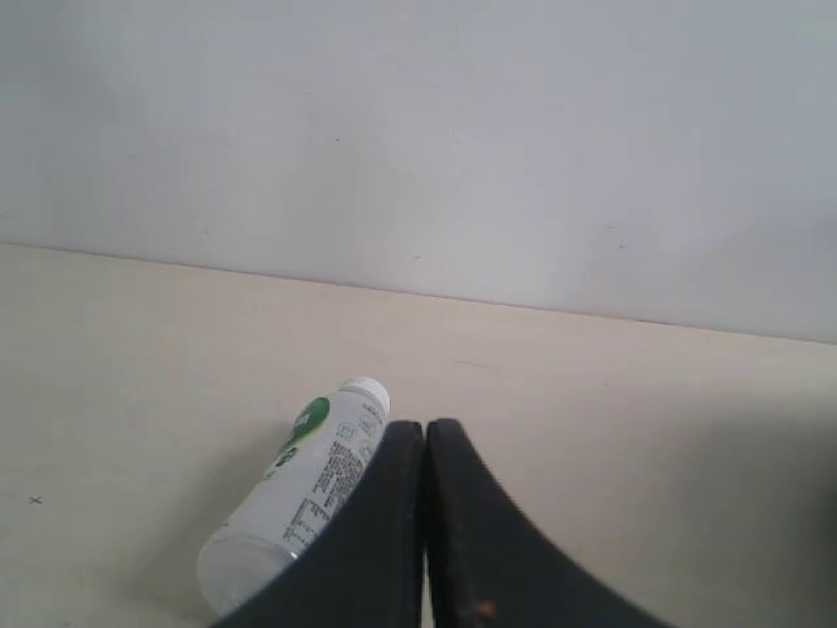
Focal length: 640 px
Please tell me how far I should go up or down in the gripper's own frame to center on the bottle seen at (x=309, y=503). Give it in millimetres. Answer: About 141 millimeters down.
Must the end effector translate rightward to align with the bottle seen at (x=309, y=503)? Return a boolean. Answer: False
